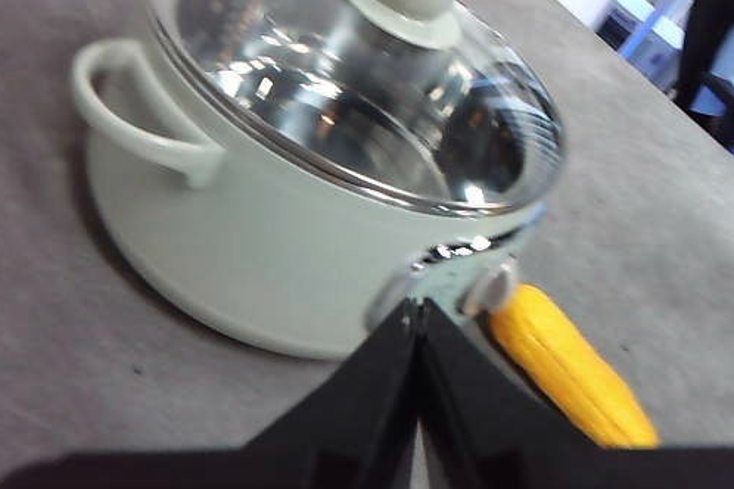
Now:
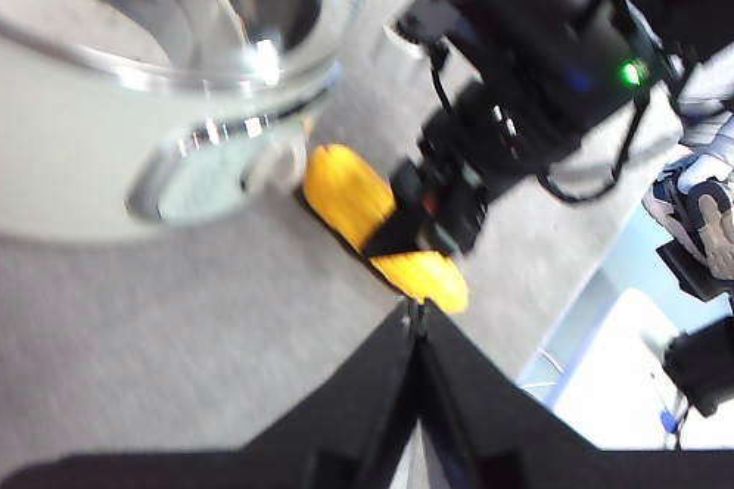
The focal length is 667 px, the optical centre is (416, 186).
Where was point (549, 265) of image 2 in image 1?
out of view
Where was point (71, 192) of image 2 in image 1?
[329, 304]
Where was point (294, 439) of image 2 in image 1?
on the gripper
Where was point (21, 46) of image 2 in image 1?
[325, 176]
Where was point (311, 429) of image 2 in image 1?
on the gripper
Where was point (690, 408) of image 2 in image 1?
out of view
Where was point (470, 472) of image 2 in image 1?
on the gripper
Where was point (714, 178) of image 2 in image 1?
out of view
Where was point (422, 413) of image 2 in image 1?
on the gripper
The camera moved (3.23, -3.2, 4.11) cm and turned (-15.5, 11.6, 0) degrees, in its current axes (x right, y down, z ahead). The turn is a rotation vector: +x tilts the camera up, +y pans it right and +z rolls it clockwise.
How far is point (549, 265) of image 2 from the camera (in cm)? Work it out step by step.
Match in image 1: out of view, so can't triangulate
Estimated depth ≈ 55.4 cm
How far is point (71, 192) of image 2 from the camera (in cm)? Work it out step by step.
Match in image 1: (329, 304)
Lens distortion: small
With the camera's turn undone = (329, 304) rotated by (15.5, -11.6, 0) degrees = (187, 123)
Disparity in x = 187 - 71 = 116 px
Pixels from centre = 187 - 416 = -229 px
Depth = (focal length · move right - pixels from centre · move ahead) / disparity = (667 · 3.23 - (-229) · 4.11) / 116 = (2154.41 - (-941.19)) / 116 = 3095.6 / 116 = 26.7 cm
